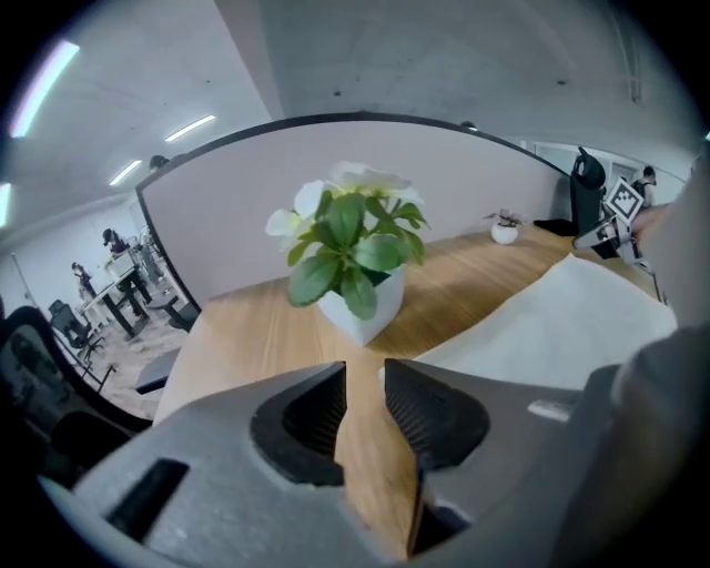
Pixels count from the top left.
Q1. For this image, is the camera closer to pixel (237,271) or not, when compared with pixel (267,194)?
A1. nope

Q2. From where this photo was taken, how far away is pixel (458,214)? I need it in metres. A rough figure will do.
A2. about 0.34 m

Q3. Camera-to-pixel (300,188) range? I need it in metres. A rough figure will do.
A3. about 0.23 m

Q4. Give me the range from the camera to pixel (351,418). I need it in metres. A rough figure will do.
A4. about 0.10 m

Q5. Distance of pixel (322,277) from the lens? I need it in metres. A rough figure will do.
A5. about 0.09 m

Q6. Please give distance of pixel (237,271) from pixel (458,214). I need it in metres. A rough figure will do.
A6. about 0.47 m

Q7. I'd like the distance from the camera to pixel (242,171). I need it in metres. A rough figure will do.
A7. about 0.19 m

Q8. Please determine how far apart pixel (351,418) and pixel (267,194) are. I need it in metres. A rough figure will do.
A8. about 0.29 m

